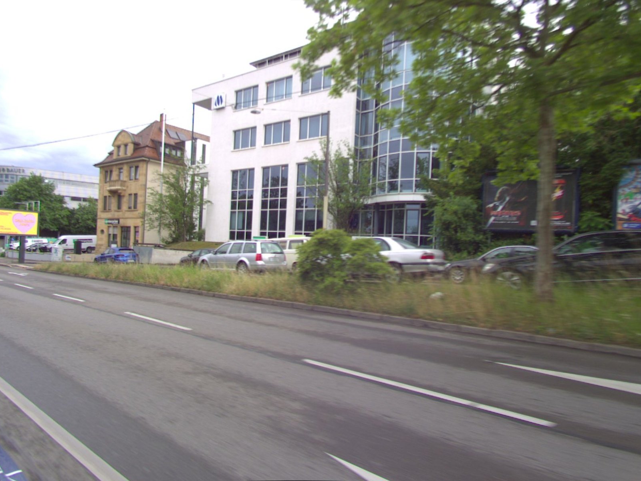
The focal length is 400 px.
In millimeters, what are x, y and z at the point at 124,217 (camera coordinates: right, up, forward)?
(-22755, 2553, 45161)

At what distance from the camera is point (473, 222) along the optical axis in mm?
19301

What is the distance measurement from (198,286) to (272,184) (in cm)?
2096

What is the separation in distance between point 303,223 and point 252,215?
8.99 metres

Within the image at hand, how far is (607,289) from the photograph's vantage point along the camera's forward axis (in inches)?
287

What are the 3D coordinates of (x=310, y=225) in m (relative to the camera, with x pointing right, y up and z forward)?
(-0.87, 1.22, 32.98)

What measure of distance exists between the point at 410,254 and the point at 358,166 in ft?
50.4

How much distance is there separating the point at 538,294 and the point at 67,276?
2420 cm

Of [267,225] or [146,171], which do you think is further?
[146,171]

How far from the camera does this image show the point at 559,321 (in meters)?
7.05

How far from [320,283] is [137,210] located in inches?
1517

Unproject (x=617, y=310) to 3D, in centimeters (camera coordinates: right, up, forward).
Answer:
(483, -112, 682)

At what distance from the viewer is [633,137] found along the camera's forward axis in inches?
644

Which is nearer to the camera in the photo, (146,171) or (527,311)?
(527,311)

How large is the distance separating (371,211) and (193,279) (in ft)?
54.9

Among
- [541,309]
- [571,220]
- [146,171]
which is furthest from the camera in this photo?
[146,171]

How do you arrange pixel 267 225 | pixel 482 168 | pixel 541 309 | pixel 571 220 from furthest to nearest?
pixel 267 225 > pixel 482 168 > pixel 571 220 > pixel 541 309

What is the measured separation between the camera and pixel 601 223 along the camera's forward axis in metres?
17.2

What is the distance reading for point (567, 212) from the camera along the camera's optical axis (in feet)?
57.9

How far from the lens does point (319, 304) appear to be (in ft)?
33.5

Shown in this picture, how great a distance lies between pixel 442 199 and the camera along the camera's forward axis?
20.1 meters

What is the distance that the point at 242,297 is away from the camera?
480 inches

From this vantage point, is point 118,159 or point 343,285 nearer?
point 343,285
